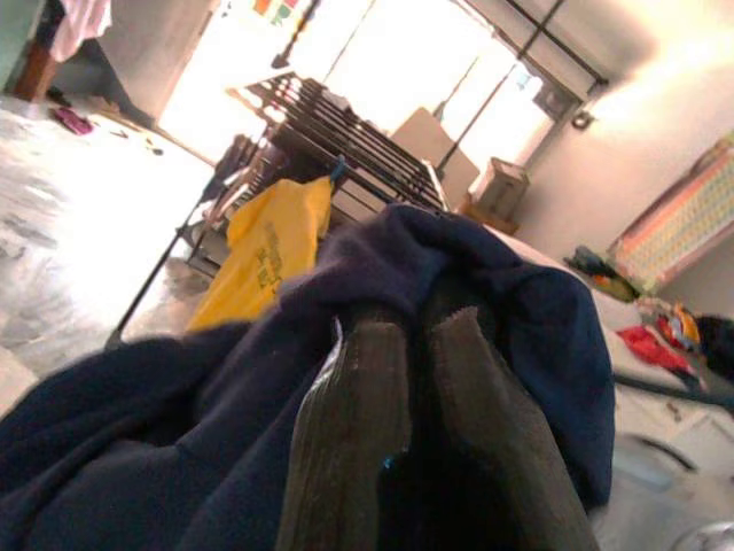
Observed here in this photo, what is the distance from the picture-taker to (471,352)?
69 mm

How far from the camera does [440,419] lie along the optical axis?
62 mm

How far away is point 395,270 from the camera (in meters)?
0.098

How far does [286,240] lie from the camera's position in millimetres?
873

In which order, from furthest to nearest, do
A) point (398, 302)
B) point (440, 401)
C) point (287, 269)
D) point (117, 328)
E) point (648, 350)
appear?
point (117, 328)
point (648, 350)
point (287, 269)
point (398, 302)
point (440, 401)

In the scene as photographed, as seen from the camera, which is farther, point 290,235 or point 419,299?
point 290,235

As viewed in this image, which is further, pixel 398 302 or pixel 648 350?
pixel 648 350

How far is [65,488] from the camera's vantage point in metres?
0.126

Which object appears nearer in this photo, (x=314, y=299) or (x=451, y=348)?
(x=451, y=348)

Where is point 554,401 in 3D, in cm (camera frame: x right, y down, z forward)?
(3.6, 2.5, 9.1)

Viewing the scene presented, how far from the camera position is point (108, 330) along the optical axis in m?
1.334

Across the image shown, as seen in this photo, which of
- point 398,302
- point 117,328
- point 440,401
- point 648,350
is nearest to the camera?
point 440,401

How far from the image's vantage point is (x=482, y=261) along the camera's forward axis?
107 millimetres

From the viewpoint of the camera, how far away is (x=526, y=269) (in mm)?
102

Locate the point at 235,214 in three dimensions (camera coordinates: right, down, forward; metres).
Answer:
(-0.282, -0.125, 0.964)

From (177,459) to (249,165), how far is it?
91.7 centimetres

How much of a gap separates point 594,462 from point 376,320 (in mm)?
54

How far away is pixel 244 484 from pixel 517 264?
7.4cm

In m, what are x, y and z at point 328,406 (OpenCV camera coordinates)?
(-0.006, 0.018, 0.063)

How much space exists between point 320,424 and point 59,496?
10.6cm

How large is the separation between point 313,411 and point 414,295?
38mm

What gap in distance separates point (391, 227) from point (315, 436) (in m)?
0.061

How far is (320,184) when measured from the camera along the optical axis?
2.893 feet
